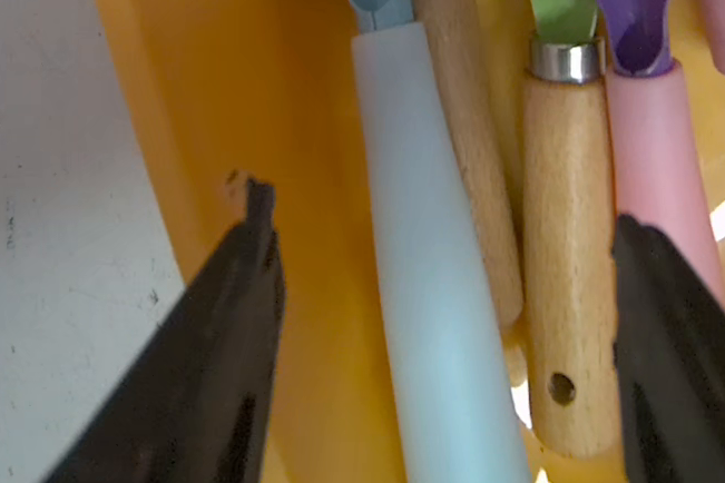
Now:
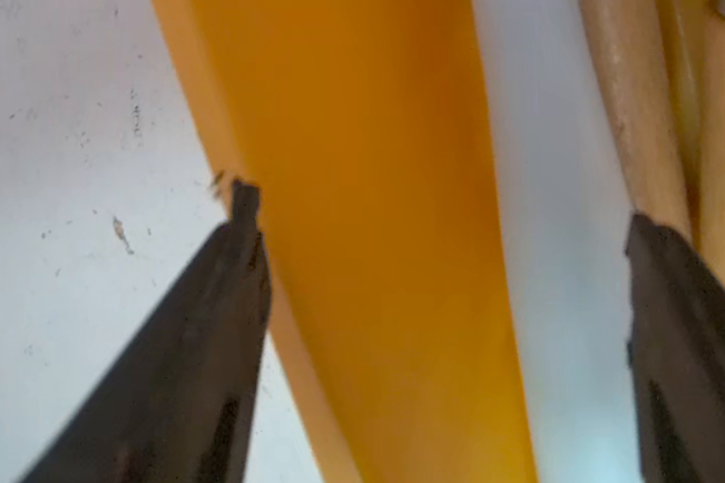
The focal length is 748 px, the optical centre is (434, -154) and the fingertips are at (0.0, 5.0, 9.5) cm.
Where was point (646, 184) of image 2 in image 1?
[484, 215]
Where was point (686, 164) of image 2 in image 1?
[511, 197]
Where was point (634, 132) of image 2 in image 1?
[474, 173]
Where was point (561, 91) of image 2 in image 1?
[424, 136]
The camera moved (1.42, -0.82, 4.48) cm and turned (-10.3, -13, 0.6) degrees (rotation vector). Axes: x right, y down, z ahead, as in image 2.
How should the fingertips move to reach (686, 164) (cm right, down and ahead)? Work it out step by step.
In image 1: (511, 197)
Lens distortion: small
Without the rotation = (511, 197) rotated by (10.3, 13, -0.6) degrees = (682, 55)
Parallax in y = 55 - 164 = -109 px
Pixels from centre = 55 - (-154) = 209 px
Depth = (focal length * move down - pixels from centre * move ahead) / parallax = (748 * (-0.82) - 209 * 4.48) / (-109) = (-613.36 - 936.32) / (-109) = -1549.68 / (-109) = 14.2 cm
Right of the camera: about 4.8 cm
Down from the camera: about 5.7 cm
Offset = (right, down, depth) - fingertips = (4.8, 5.7, 14.2) - (0.0, 5.0, 9.5) = (4.8, 0.7, 4.7) cm
Would the fingertips close on that exact spot? no
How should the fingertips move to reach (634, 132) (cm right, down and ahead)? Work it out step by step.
In image 1: (474, 173)
Lens distortion: small, but non-square pixels can throw off triangulation
Depth by eye: about 12.4 cm
Right of the camera: about 3.3 cm
Down from the camera: about 4.5 cm
Offset = (right, down, depth) - fingertips = (3.3, 4.5, 12.4) - (0.0, 5.0, 9.5) = (3.3, -0.5, 2.9) cm
Would the fingertips close on that exact spot? no
